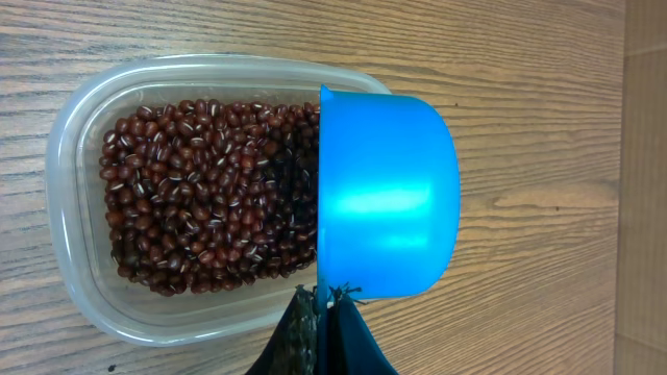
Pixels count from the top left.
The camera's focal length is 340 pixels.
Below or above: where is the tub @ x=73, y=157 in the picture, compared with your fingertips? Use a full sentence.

The tub @ x=73, y=157 appears above the fingertips in the picture.

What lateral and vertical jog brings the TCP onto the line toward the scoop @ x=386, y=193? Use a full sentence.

The alignment correction needed for the scoop @ x=386, y=193 in the end effector's frame is 0.6 in right and 1.1 in up.

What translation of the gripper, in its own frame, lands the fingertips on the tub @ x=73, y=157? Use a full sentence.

Move the gripper 3.5 in left, 1.2 in up and 1.5 in forward.

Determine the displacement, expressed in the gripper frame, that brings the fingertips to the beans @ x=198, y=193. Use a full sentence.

Your fingertips get to the beans @ x=198, y=193 if you move the hand 2.4 in left, 0.2 in up and 2.6 in forward.

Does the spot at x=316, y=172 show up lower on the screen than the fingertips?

No.

